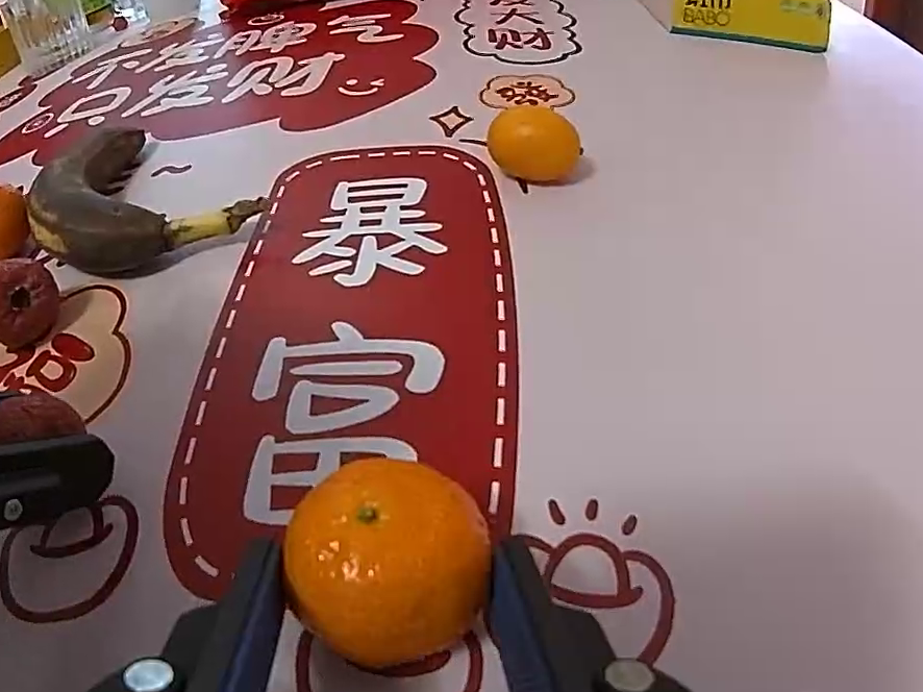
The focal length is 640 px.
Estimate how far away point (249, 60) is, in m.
0.397
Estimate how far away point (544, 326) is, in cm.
18.8
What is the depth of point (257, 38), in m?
0.436
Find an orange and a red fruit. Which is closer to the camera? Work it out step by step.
Orange: at (385, 544), depth ~ 10.5 cm
Red fruit: at (16, 299), depth ~ 20.0 cm
Comparison: 10.5 < 20.0
Closer to the camera: orange
